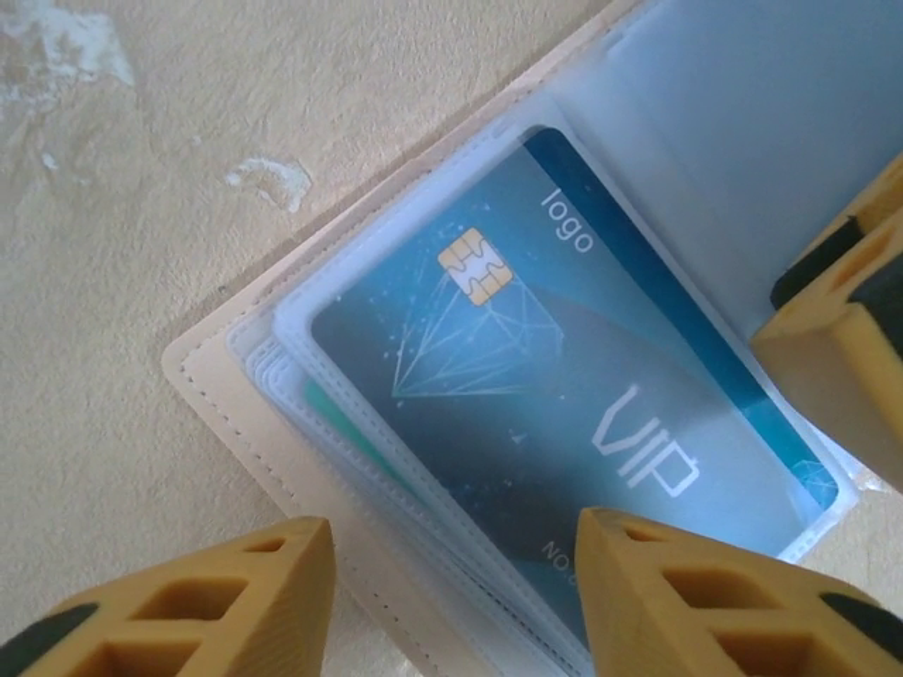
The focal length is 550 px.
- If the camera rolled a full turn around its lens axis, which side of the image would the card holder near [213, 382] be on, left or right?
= left
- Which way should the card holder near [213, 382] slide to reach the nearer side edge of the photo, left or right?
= left
